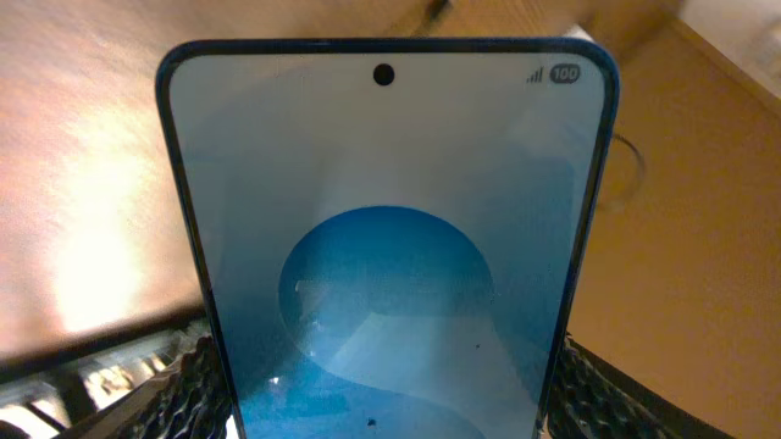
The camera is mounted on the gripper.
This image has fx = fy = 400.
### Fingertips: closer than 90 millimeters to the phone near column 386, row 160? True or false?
true

